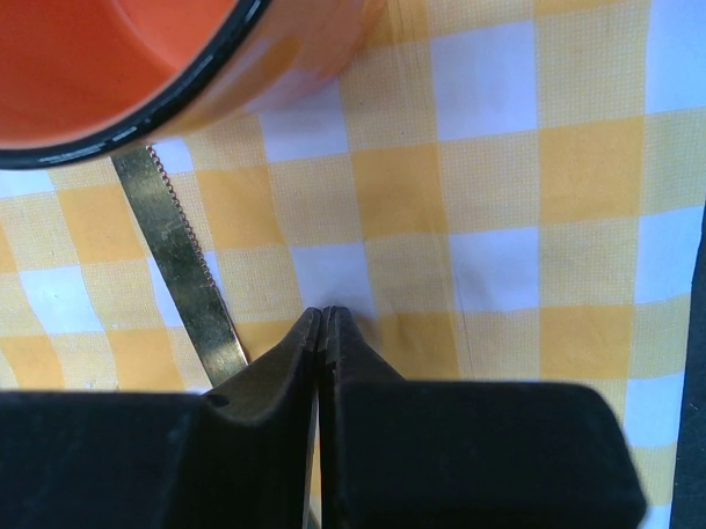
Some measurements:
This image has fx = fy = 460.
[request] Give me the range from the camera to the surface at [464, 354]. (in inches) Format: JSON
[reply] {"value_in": 6}
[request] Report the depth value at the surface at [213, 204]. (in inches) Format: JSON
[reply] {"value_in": 6}
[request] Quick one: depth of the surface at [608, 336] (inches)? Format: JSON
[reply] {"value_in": 6}
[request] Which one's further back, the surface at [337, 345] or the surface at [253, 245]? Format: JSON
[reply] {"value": "surface at [253, 245]"}
